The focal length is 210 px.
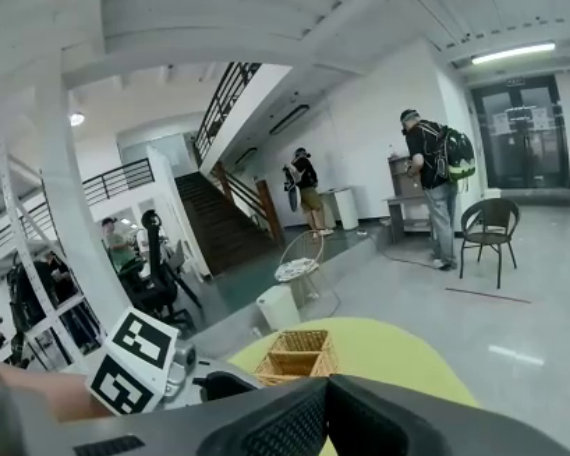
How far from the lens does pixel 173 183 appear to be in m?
3.332

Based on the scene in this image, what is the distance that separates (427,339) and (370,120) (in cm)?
320.5

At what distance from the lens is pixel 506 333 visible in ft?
2.443

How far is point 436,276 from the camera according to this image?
1.691m

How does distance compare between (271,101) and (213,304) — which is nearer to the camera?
(213,304)

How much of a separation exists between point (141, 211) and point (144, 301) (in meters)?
5.417

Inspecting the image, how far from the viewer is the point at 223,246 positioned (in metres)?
4.171

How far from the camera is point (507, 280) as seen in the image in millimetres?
1152

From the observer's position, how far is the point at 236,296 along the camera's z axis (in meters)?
2.260

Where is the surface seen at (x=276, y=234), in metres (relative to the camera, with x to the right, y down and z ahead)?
(-0.161, 0.129, 4.074)

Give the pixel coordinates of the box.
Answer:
[297,353]

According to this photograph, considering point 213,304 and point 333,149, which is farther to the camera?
point 333,149

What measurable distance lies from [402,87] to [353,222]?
2.240 meters

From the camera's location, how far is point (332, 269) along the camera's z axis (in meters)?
2.408

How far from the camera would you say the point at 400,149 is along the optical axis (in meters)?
2.791

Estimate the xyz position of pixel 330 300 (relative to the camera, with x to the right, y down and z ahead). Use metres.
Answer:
(0.458, 0.739, 2.025)

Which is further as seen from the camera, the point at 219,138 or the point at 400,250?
the point at 219,138

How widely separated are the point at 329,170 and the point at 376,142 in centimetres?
116.9
